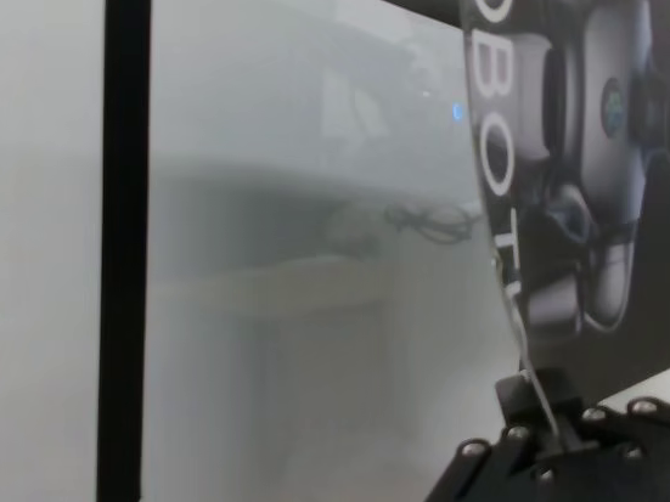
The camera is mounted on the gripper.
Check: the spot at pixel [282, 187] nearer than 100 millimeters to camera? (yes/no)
no

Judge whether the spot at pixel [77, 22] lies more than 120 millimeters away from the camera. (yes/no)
yes

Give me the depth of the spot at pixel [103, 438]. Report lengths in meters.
0.227

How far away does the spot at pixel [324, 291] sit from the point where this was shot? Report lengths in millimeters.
291

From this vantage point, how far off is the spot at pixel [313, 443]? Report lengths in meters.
0.292

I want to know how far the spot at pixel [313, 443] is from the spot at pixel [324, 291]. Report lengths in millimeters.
61

